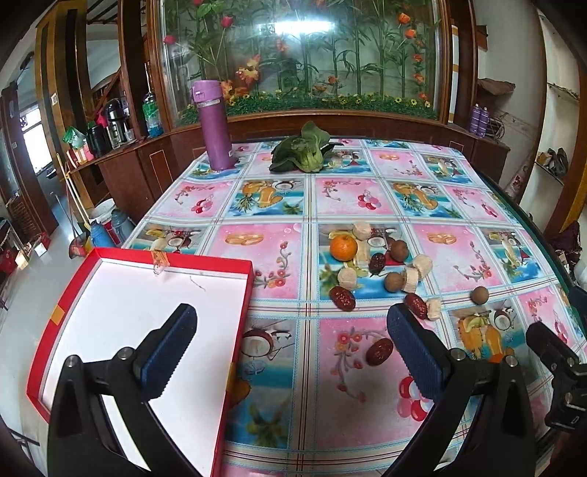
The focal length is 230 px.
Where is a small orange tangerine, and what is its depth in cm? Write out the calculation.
Pixel: (343, 246)
Endpoints: (329, 248), (357, 248)
Size in the image = 357 − 329 = 28 px
Real size ≈ 3.2 cm
Depth = focal length × real size / size in the image = 230 × 3.2 / 28 = 26.3 cm
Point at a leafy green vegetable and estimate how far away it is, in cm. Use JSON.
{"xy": [304, 151], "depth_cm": 40.9}
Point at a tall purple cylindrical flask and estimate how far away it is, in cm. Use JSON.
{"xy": [206, 91], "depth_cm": 37.1}
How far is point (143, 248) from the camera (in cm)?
29.1
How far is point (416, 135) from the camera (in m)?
1.138
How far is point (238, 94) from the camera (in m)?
1.091
